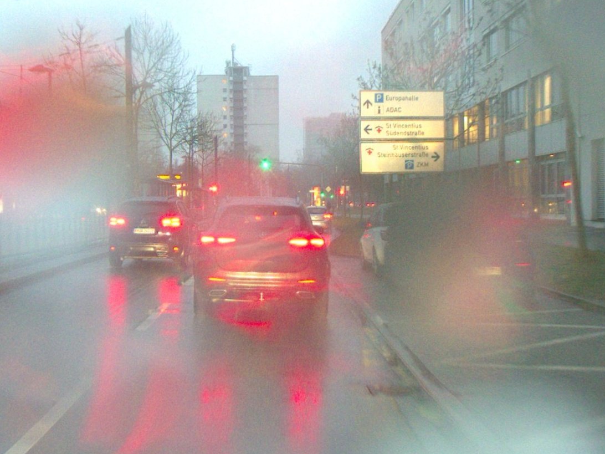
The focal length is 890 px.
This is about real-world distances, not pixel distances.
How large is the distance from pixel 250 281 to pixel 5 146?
47140mm

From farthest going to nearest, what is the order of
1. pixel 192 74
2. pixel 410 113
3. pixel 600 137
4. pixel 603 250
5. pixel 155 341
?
pixel 192 74 → pixel 600 137 → pixel 410 113 → pixel 603 250 → pixel 155 341

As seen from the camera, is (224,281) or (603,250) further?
(603,250)

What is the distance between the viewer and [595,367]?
8.30m

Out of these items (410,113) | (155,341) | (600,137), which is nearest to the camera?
(155,341)

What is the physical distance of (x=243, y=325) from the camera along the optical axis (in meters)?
11.3

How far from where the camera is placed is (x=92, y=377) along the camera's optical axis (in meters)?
7.87

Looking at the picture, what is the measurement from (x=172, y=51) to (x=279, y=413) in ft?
108

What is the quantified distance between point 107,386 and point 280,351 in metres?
4.02

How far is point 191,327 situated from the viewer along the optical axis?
11.2 meters

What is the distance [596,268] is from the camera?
15.6 meters

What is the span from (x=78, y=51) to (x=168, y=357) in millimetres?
20856

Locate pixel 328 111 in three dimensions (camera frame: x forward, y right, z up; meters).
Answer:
(28.38, 0.82, 3.49)

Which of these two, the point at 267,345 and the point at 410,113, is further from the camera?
the point at 410,113

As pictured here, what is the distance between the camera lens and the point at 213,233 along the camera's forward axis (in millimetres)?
11347

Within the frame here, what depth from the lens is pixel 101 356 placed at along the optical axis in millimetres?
9212

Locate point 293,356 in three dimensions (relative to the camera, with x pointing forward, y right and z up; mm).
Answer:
(11260, -113, -1541)

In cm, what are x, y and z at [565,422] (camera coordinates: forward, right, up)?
(643, 186, -131)

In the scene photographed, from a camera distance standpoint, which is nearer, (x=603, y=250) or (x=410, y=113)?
(x=603, y=250)

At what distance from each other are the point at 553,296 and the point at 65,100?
20.9 meters

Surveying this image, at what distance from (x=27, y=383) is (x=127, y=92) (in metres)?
29.5

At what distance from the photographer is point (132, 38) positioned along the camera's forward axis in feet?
136

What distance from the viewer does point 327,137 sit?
93.6 feet
